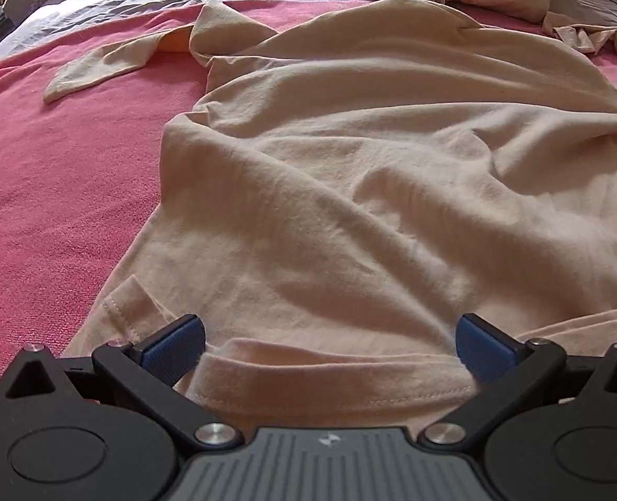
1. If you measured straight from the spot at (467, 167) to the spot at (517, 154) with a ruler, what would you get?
4.2 cm
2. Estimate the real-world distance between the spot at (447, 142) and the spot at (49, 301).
24.2 cm
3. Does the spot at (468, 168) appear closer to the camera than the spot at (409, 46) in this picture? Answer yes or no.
yes
